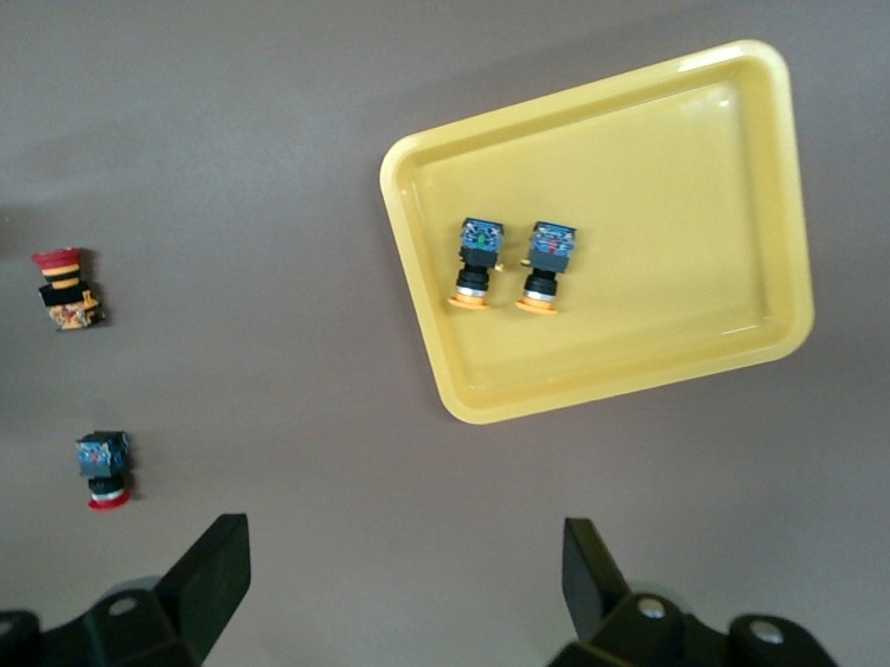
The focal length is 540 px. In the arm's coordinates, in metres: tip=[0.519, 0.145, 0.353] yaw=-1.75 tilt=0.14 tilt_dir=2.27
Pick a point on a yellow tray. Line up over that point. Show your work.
Yellow tray: at (665, 160)
Spot straight below the gripper: (466, 315)
Error right in the picture ~ 0.173 m
Error up in the picture ~ 0.136 m
Picture right, in the arm's axes = (cos(yaw), sin(yaw)) = (cos(-1.75), sin(-1.75)) = (-0.178, -0.984)
Picture up, in the arm's axes = (-sin(yaw), cos(yaw)) = (0.984, -0.178)
Move = error right * picture right + error up * picture up = 0.173 * (-0.178, -0.984) + 0.136 * (0.984, -0.178) = (0.103, -0.194) m
New position = tip + move = (0.519, 0.145) + (0.103, -0.194) = (0.622, -0.049) m
Length of the move = sqrt(0.103**2 + (-0.194)**2) = 0.220 m
Lined up to begin with (within 0.02 m)? 0.220 >= 0.02, so no
